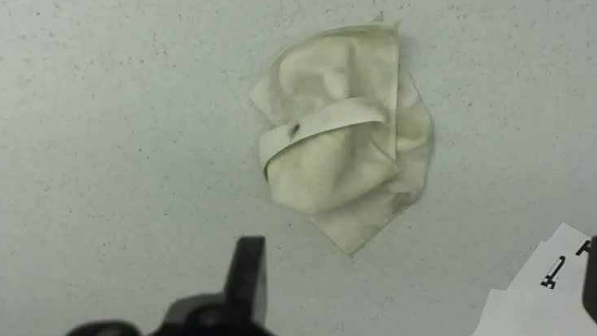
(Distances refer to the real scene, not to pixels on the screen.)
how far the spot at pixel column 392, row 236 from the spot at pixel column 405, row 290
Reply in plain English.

The distance separating the spot at pixel column 392, row 236 and the spot at pixel column 405, row 290 is roughly 7.1 centimetres.

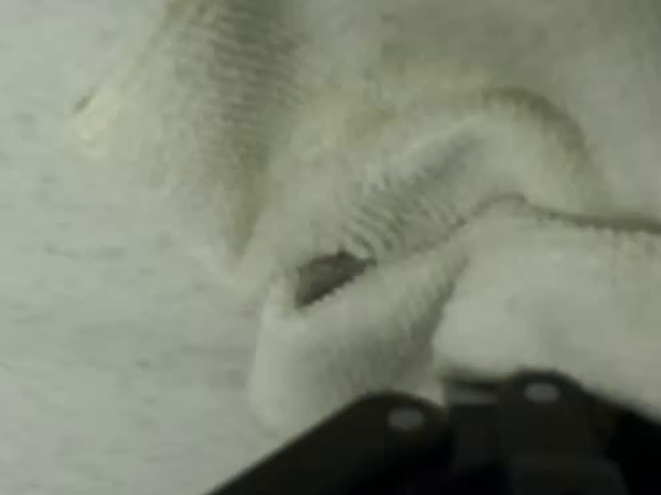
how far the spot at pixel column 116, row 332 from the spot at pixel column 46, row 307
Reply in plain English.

The distance separating the spot at pixel column 116, row 332 and the spot at pixel column 46, row 307 is roughly 1.5 centimetres.

